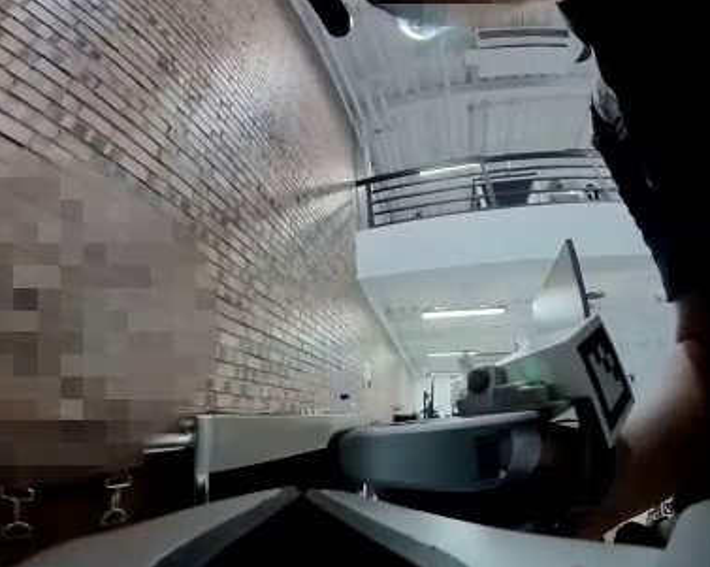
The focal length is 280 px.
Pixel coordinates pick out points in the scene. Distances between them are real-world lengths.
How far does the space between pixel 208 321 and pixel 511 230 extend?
10.181 ft

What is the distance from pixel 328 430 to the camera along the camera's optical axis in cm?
63.8

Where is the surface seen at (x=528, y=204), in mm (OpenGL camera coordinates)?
(1912, 931, -3082)

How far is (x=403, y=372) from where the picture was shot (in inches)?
232.37

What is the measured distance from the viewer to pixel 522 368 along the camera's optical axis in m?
0.175

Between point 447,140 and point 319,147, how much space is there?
3.425 m

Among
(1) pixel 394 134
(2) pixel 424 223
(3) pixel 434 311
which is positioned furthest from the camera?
(1) pixel 394 134

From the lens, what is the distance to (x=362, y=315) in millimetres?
3277

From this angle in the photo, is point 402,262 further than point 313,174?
Yes

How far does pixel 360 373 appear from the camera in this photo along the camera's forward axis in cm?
295.0

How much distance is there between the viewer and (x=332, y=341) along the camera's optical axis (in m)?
2.232

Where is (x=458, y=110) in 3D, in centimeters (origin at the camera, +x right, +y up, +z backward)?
(178.8, 296.6, -470.0)

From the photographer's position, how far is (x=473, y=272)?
10.259 ft

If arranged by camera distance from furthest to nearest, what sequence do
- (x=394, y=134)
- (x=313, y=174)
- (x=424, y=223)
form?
(x=394, y=134), (x=424, y=223), (x=313, y=174)

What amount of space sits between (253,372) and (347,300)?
169.1 cm

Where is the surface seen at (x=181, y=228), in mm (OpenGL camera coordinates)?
(-581, 214, -883)

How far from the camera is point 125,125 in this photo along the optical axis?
2.323 feet

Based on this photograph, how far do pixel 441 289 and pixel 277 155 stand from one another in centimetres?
255.8

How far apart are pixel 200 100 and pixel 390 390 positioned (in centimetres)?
470.0

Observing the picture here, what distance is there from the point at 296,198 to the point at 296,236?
28.2cm

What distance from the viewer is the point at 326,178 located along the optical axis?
2.685m

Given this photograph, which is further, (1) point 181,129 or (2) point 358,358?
(2) point 358,358
